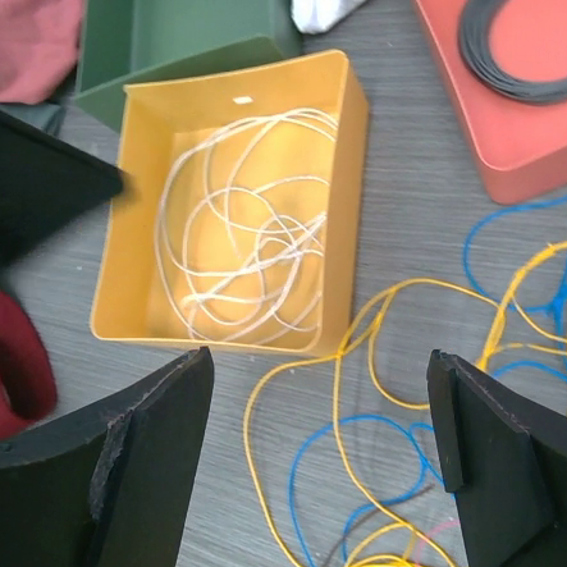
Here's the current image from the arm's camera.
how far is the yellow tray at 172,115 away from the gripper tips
34.2 centimetres

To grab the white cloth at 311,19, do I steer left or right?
left

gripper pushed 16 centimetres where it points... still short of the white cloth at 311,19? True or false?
true

